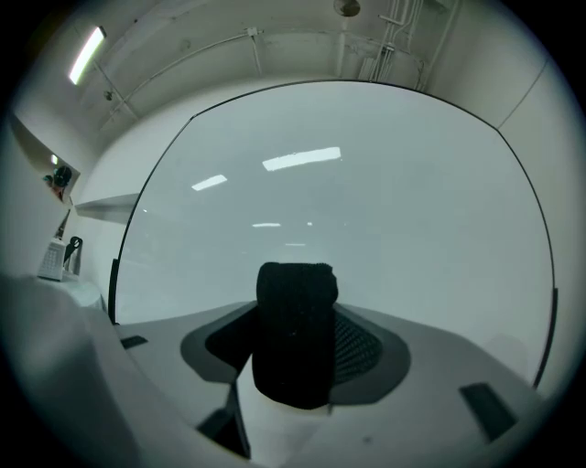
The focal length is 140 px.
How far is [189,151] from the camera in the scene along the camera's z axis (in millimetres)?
254

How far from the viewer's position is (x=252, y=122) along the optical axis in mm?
227

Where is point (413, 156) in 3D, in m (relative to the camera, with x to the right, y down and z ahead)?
(0.167, -0.109, 0.144)

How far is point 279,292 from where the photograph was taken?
0.320ft

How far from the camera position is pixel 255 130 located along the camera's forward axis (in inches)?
8.54

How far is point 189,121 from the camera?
13.73 inches

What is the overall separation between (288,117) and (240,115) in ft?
0.45

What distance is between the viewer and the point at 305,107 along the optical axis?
21.1 cm

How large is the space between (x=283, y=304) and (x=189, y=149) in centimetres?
39.2

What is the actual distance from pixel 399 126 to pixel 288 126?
0.19 metres

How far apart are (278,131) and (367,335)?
0.909 feet

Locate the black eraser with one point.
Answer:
[296, 334]

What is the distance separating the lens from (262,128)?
0.21 meters

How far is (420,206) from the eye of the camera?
0.13 metres

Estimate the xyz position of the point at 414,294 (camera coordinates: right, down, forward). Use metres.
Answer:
(0.128, 0.066, 0.113)
